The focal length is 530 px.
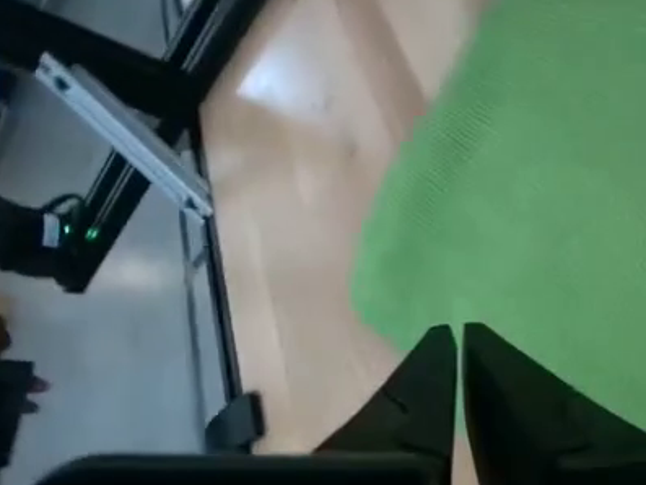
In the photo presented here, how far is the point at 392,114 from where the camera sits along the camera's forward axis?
0.250m

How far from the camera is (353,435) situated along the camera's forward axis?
0.061 meters

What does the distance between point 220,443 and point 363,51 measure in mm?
227

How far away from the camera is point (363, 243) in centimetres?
24.9

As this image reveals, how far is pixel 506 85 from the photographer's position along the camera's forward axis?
0.199 meters

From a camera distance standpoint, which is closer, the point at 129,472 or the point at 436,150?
the point at 129,472

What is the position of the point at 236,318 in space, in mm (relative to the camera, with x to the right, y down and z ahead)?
(-51, 46, 331)

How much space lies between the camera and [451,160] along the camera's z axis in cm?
21.4

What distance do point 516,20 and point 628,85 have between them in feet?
0.200

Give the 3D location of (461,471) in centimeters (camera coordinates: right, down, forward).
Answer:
(4.9, 8.2, 18.0)

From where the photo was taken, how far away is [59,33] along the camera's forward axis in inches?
15.37

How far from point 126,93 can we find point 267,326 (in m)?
0.230

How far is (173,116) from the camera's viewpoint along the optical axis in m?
0.443

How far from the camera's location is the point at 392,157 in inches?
9.62

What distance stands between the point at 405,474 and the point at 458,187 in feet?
0.609

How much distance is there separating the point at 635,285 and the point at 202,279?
29.8 centimetres

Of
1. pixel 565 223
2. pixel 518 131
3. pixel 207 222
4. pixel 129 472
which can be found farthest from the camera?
pixel 207 222

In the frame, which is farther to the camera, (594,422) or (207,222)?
(207,222)

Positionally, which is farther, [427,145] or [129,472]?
[427,145]

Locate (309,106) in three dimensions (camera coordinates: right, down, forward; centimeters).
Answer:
(-0.6, -7.9, 31.4)

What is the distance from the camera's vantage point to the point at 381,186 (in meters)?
0.247

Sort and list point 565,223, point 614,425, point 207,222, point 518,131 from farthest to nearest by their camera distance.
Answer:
point 207,222 > point 518,131 > point 565,223 > point 614,425

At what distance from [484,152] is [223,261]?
209 millimetres
